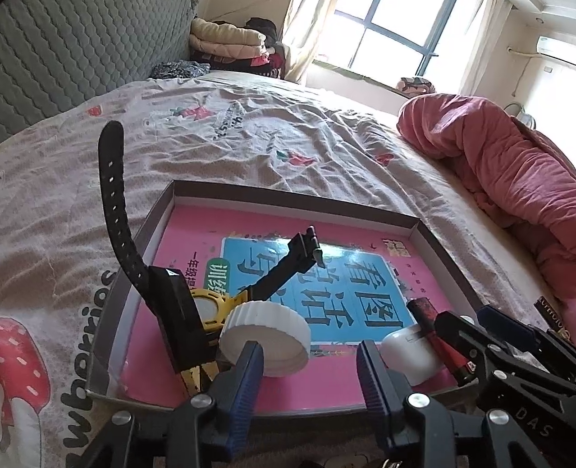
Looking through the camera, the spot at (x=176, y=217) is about 26.1 centimetres away.
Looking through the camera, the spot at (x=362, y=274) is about 25.3 centimetres away.
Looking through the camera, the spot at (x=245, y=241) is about 25.7 centimetres away.
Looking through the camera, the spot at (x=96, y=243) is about 20.6 centimetres away.
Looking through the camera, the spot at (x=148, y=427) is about 6.1 centimetres away.
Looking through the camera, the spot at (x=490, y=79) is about 215.3 centimetres away.
